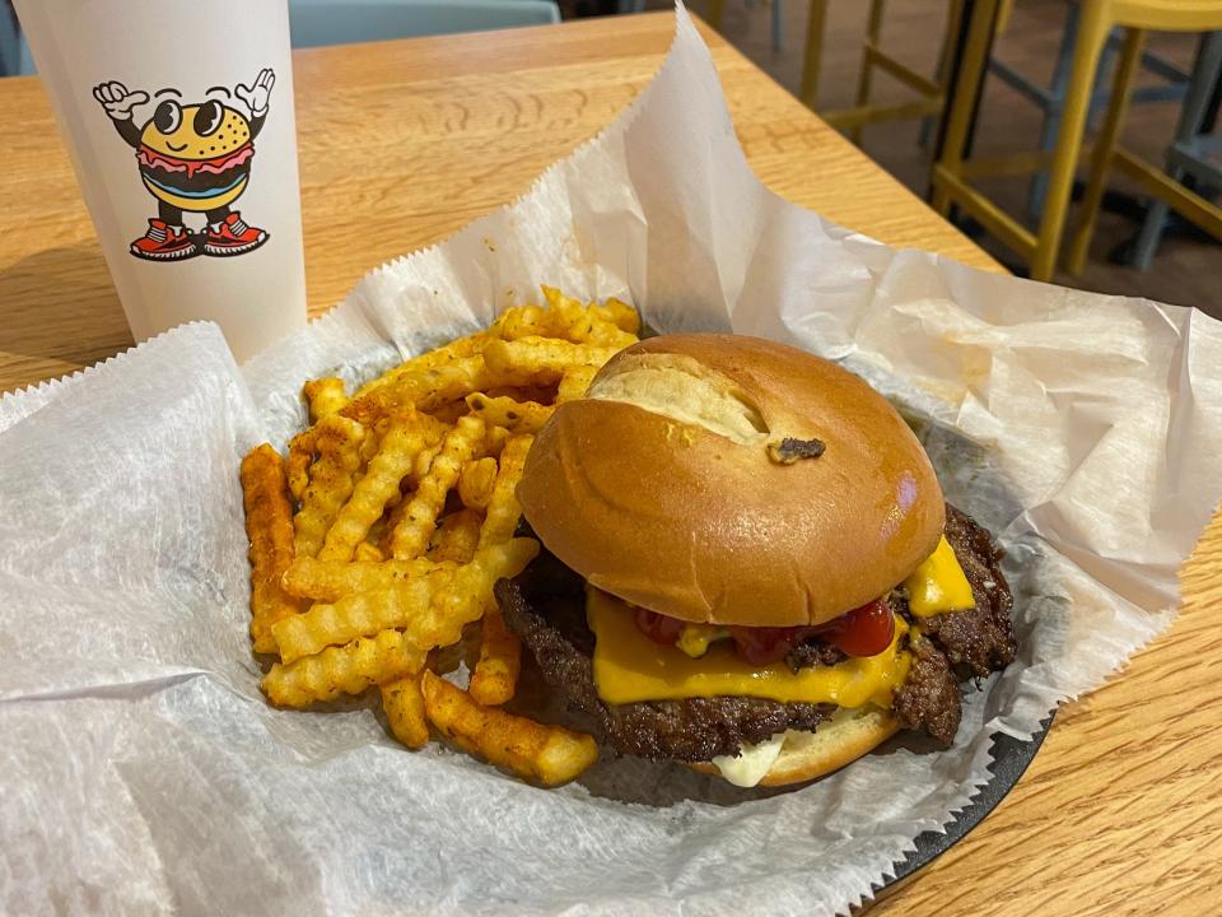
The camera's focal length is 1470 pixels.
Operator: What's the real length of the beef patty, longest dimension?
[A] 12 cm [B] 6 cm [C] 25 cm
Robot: A
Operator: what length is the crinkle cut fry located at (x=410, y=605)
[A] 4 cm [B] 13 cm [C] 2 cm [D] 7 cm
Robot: D
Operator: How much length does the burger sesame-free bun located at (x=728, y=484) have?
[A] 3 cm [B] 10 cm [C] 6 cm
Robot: B
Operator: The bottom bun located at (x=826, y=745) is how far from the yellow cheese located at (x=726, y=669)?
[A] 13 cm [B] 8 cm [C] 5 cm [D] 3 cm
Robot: D
